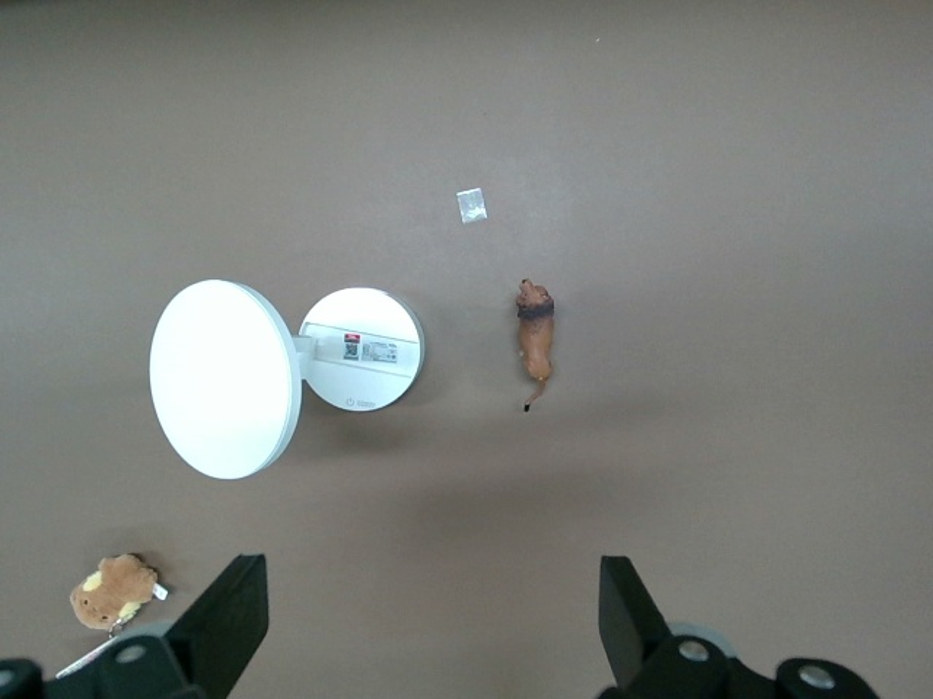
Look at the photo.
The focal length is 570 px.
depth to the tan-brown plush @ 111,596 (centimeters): 58.5
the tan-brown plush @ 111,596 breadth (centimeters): 5.8
